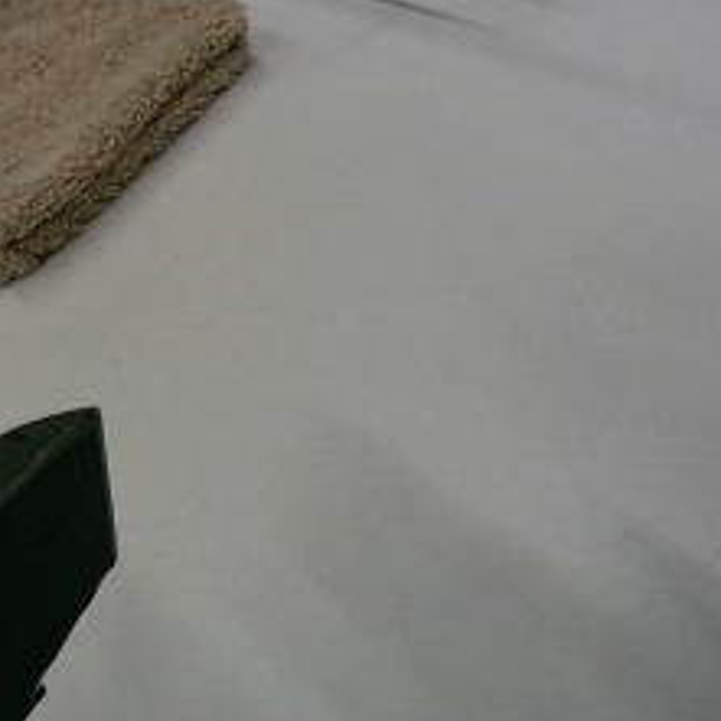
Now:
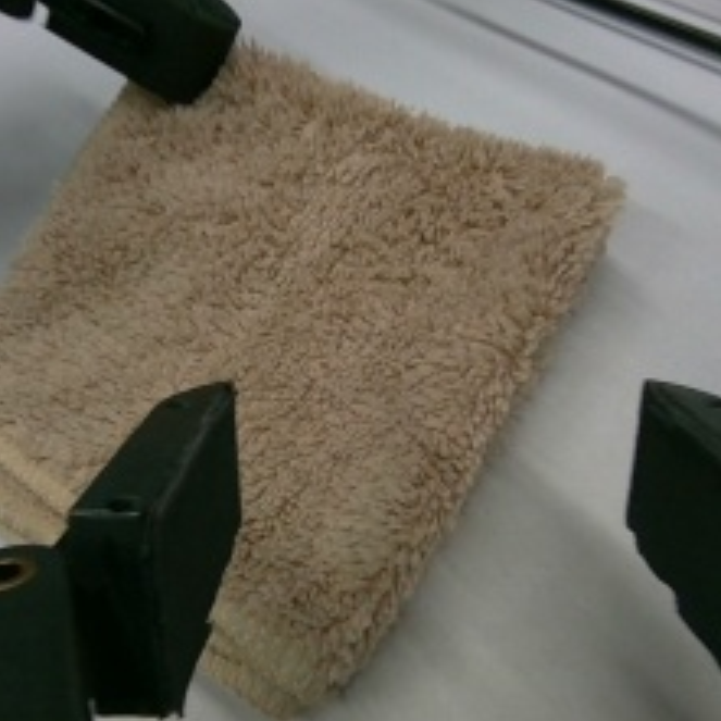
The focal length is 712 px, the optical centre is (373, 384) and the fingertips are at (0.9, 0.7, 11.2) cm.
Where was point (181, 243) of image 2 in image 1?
out of view
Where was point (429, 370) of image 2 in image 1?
[114, 101]
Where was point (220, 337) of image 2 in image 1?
out of view
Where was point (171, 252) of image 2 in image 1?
out of view
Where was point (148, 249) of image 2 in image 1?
out of view
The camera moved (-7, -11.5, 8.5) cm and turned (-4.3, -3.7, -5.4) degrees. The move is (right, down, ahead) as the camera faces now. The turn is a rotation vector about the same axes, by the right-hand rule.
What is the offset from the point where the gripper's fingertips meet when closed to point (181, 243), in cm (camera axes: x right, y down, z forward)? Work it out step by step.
Same point in image 1: out of view, so can't triangulate
Estimated depth ≈ 16.9 cm
Right of the camera = (x - centre x) · depth / focal length = (181 - 373) · 16.9 / 712 = -4.6 cm
Down from the camera = (y - centre y) · depth / focal length = (243 - 384) · 16.9 / 712 = -3.3 cm
Offset = (right, down, depth) - fingertips = (-4.6, -3.3, 16.9) - (0.9, 0.7, 11.2) = (-5.5, -4.0, 5.7) cm
Between the fingers? no
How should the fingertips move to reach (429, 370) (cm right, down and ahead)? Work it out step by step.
Same point in image 1: (114, 101)
Lens distortion: small
Corrected for the turn = (114, 101) rotated by (4.3, 3.7, 5.4) degrees = (187, 22)
Parallax in y = 22 - 370 = -348 px
Pixels from centre = 22 - 384 = -362 px
Depth = (focal length · move down - pixels from centre · move ahead) / parallax = (712 · (-11.5) - (-362) · 8.5) / (-348) = (-8188 - (-3077)) / (-348) = -5111 / (-348) = 14.7 cm
Right of the camera = (x - centre x) · depth / focal length = (429 - 373) · 14.7 / 712 = 1.2 cm
Down from the camera = (y - centre y) · depth / focal length = (370 - 384) · 14.7 / 712 = -0.3 cm
Offset = (right, down, depth) - fingertips = (1.2, -0.3, 14.7) - (0.9, 0.7, 11.2) = (0.3, -1.0, 3.5) cm
Between the fingers? no
